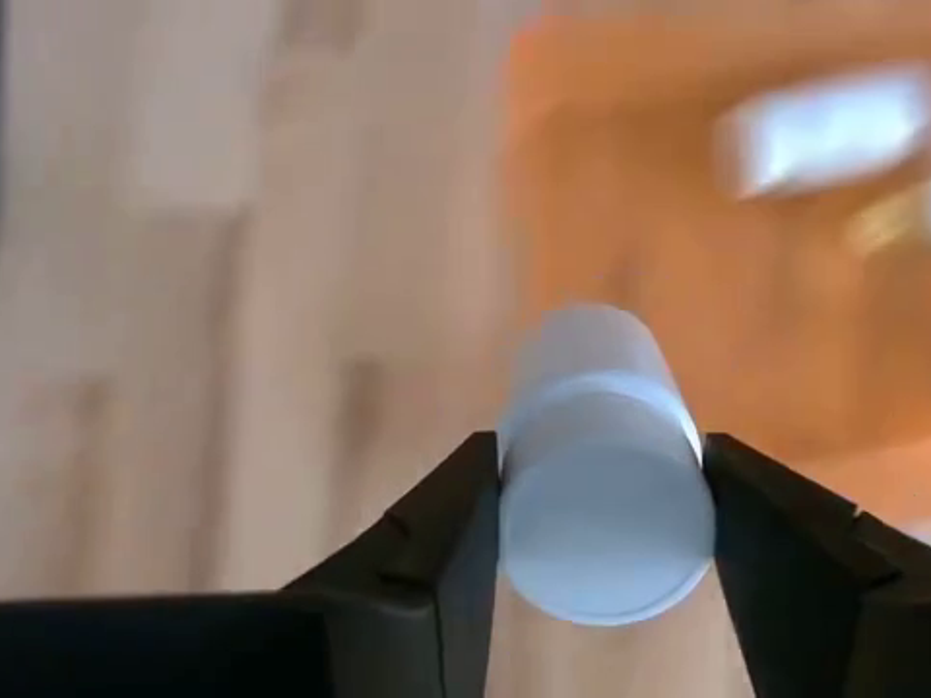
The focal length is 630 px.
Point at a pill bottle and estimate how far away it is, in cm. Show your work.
Position in the image: (602, 477)
Endpoints: (502, 468), (701, 463)
Size in pixels = √((701 - 502)² + (468 - 463)²) = 199 px
Actual size ≈ 2.9 cm
Distance = focal length · actual size / size in pixels = 630 · 2.9 / 199 = 9.2 cm
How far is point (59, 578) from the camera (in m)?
0.231
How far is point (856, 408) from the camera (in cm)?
27.1
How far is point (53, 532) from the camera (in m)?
0.231
